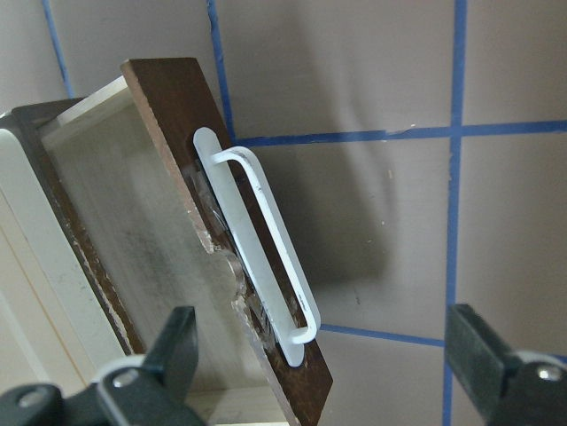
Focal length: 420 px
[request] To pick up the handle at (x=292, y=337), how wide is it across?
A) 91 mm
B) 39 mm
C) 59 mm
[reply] B) 39 mm
